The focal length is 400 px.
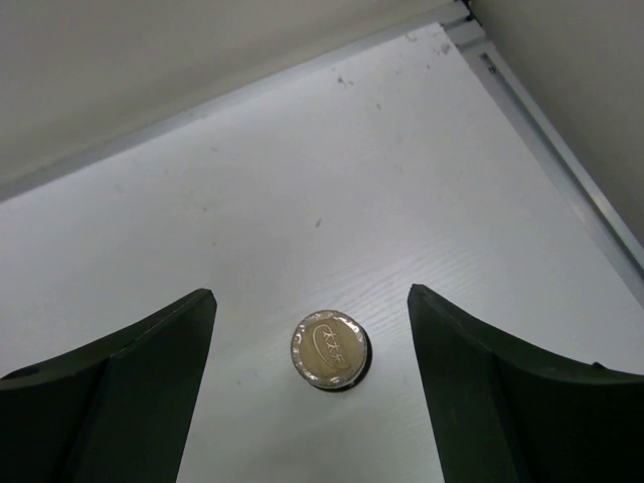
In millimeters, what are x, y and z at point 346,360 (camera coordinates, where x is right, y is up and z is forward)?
(8, -41, 141)

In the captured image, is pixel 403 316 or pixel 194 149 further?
pixel 194 149

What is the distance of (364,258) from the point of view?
309mm

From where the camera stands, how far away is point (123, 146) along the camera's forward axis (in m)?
0.358

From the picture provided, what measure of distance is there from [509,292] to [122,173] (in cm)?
33.5

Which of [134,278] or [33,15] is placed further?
[134,278]

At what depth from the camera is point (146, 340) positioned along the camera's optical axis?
94 mm

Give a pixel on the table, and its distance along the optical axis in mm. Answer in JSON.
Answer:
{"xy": [152, 201], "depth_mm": 336}

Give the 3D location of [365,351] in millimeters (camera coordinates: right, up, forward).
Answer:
(15, -38, 142)

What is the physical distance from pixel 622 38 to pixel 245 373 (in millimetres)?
365

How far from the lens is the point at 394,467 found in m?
0.264

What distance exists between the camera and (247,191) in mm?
333

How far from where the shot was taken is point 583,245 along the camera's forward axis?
0.302 meters

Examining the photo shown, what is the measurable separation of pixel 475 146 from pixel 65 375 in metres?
0.332

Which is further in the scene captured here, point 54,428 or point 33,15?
point 33,15

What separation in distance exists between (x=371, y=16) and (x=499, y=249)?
25.1cm

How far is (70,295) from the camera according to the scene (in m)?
0.314

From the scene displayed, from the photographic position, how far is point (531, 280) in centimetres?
29.6
